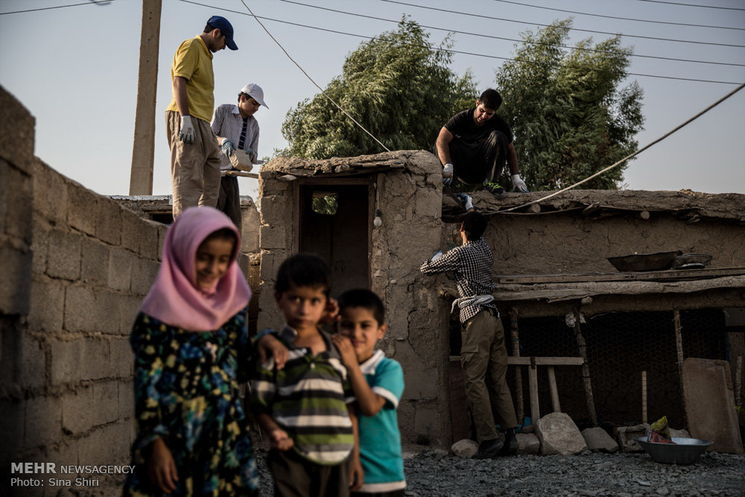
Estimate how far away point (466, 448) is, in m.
5.789
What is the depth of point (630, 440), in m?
6.055
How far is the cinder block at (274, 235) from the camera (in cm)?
624.2
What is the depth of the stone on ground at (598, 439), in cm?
605.9
